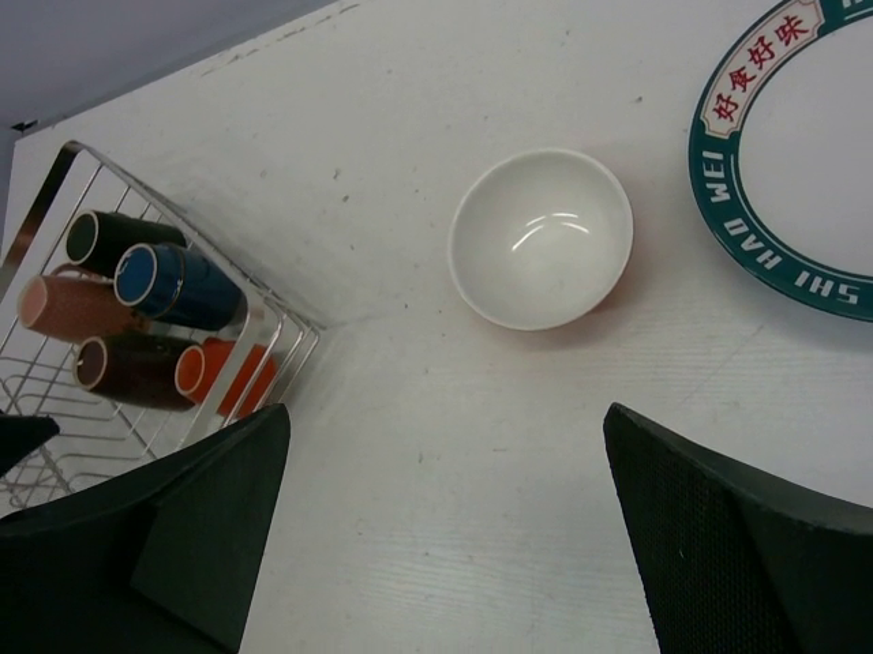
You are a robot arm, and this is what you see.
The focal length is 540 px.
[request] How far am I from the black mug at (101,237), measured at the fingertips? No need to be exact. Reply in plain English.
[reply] The gap from the gripper tips to the black mug at (101,237) is around 422mm.
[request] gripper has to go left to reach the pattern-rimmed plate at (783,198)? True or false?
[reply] False
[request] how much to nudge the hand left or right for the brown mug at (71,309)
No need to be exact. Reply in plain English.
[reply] To line the gripper up with the brown mug at (71,309), it needs to move 321mm left.
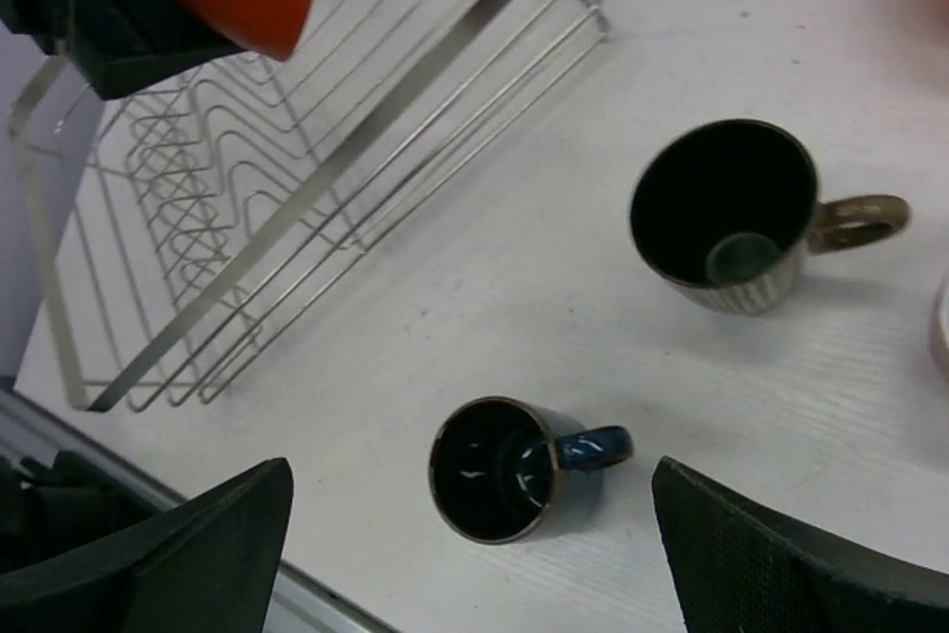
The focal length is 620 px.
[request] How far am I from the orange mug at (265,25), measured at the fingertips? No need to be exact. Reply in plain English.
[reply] The gap from the gripper tips to the orange mug at (265,25) is around 205mm.
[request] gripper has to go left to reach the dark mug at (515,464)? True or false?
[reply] False
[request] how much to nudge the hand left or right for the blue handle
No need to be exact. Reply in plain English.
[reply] To line the gripper up with the blue handle, it needs to move 54mm right.
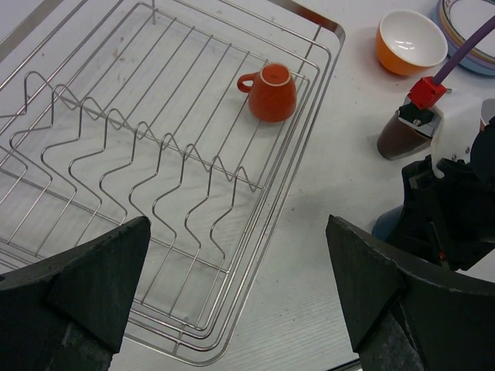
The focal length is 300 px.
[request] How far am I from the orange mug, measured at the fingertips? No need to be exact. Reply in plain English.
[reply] The gap from the gripper tips to the orange mug is around 258mm.
